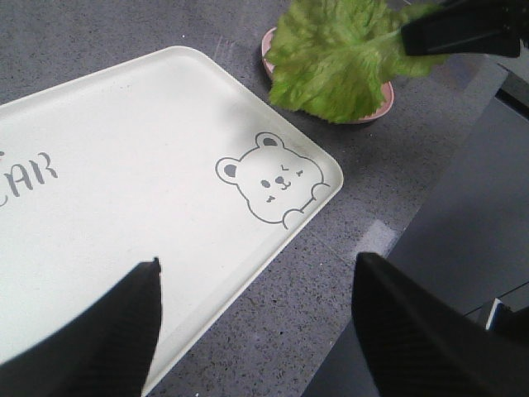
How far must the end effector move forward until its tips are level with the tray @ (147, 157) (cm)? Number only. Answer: 27.6
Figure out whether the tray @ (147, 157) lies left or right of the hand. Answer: left
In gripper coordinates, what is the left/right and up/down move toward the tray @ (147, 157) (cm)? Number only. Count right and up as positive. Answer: [-9.9, -5.2]
